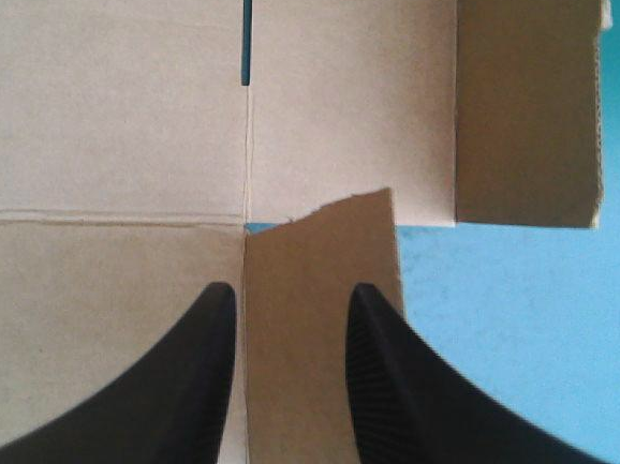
What forward distance along the tool axis separates the fingertips from the box seen at (114, 155)?
(A) 104mm
(B) 62mm
Answer:
(A) 104mm
Does the end effector need a leftward or rightward shift to align with the box seen at (114, 155)?
(A) right
(B) left
Answer:
(B) left
